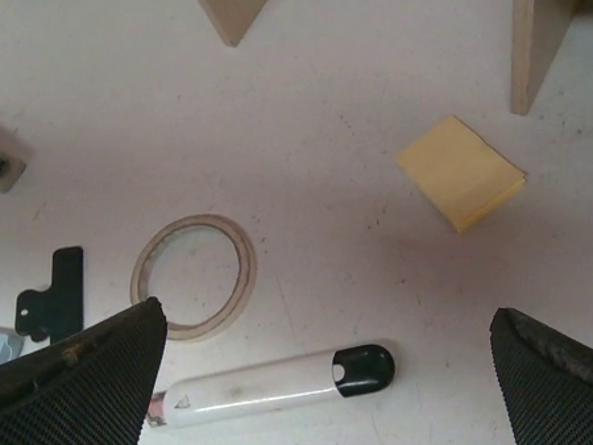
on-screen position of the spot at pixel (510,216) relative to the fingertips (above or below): above
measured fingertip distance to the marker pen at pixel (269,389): 17.3 cm
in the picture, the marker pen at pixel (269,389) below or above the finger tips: below
